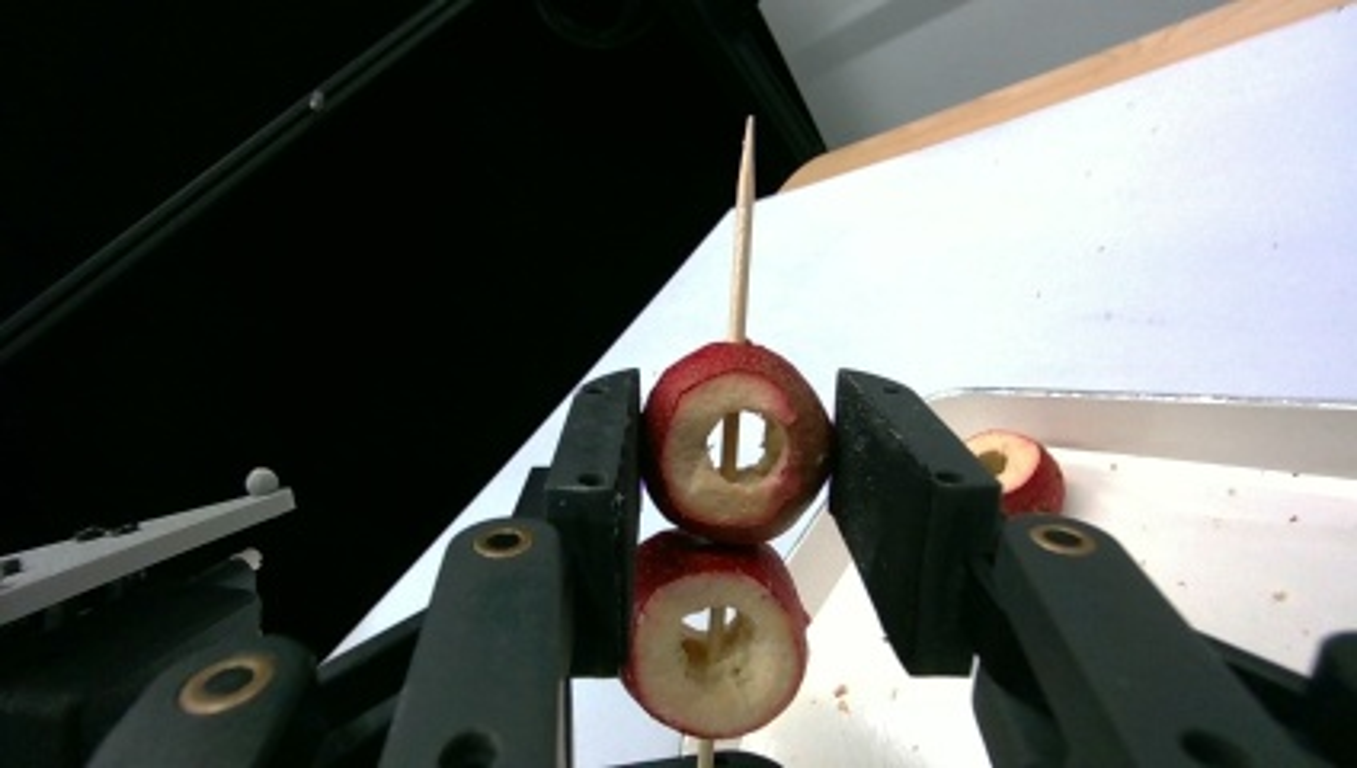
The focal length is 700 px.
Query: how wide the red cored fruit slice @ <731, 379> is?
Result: 24 millimeters
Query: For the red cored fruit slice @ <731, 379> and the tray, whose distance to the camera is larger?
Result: The tray
